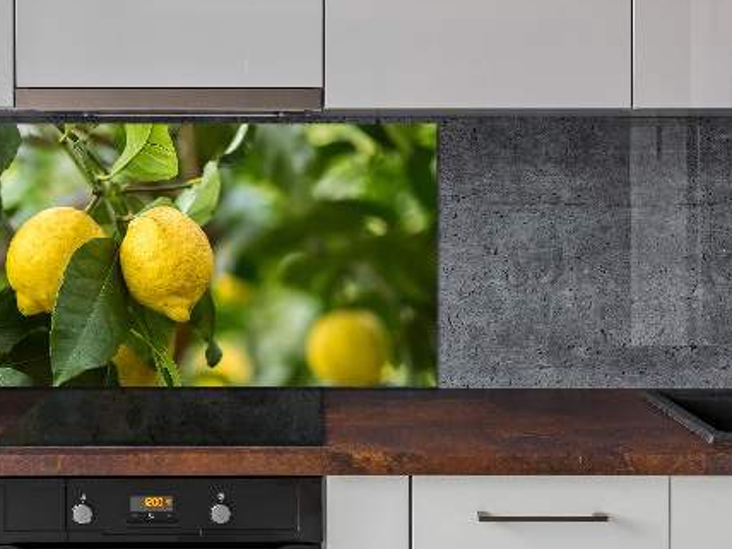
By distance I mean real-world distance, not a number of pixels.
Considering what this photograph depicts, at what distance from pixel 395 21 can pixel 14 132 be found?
79 centimetres

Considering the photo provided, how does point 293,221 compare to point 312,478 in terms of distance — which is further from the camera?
point 293,221

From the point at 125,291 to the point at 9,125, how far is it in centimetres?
41

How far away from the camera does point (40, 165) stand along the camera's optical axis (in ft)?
7.76

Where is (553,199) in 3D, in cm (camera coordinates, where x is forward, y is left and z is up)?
(244, -37, 15)

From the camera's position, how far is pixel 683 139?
8.03 ft

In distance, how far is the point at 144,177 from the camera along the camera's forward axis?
90.6 inches

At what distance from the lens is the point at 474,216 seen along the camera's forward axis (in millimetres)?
2436

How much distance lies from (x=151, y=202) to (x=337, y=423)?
600mm

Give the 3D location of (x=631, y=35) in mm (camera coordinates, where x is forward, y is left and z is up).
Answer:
(2077, -442, 398)

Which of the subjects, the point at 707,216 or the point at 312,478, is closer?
the point at 312,478

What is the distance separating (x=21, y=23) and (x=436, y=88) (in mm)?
698

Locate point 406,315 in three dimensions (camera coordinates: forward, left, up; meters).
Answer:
(2.43, -0.08, -0.08)

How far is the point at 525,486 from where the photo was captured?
180 cm

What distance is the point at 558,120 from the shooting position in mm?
2440

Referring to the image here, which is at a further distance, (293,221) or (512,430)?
(293,221)

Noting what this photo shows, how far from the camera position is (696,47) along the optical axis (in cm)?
208

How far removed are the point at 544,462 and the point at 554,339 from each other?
701mm

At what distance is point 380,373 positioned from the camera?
8.00 ft

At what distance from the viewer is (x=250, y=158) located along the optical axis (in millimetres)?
2367

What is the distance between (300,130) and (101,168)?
15.2 inches
